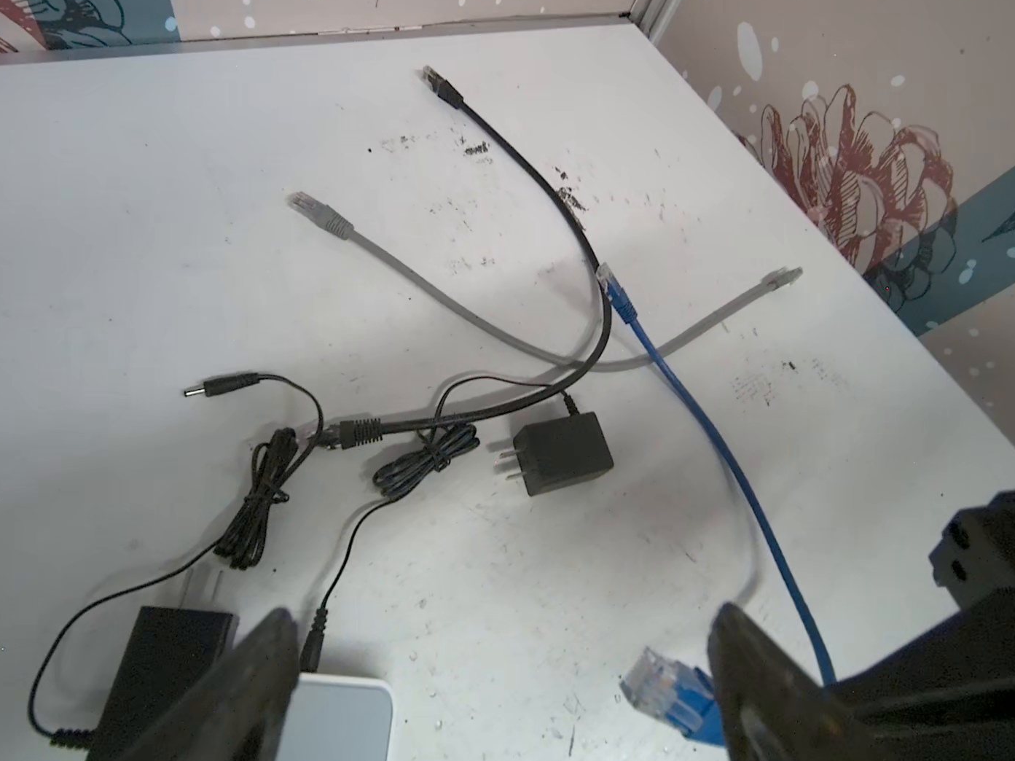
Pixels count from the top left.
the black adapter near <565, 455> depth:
11 inches
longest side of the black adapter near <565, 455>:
2 inches
